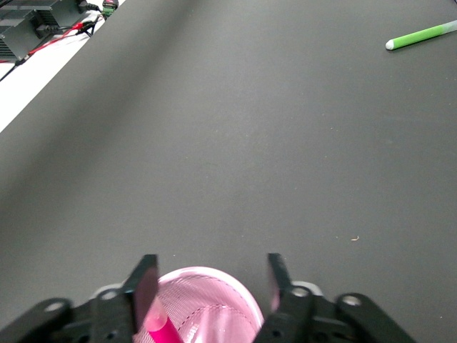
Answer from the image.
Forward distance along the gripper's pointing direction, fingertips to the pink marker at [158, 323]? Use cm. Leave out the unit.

1.7

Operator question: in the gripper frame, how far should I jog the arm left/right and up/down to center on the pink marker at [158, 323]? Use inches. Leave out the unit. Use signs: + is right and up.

(-1.5, -1.5)

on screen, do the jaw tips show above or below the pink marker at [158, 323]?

above

